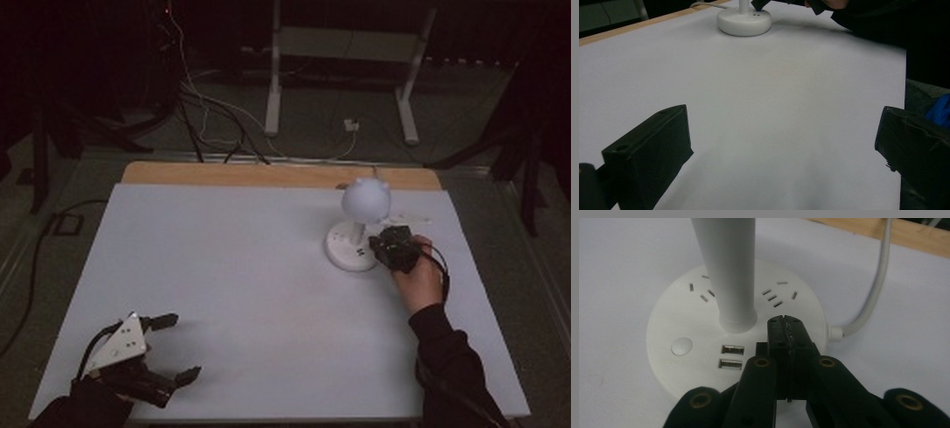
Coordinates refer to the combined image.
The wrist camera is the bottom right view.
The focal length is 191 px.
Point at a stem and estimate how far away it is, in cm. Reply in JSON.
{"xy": [725, 266], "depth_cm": 7.6}
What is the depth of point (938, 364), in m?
0.145
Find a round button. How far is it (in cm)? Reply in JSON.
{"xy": [682, 346], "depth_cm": 11.2}
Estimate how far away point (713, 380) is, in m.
0.103
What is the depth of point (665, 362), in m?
0.107
